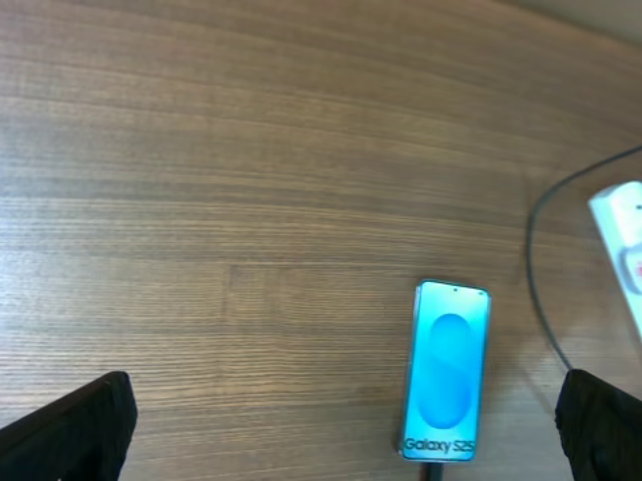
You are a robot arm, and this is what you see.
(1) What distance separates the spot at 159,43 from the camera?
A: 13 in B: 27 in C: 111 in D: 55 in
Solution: A
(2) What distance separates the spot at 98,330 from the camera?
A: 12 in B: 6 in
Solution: A
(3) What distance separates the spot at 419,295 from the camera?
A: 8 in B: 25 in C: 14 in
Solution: C
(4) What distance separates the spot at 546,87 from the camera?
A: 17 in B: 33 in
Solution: A
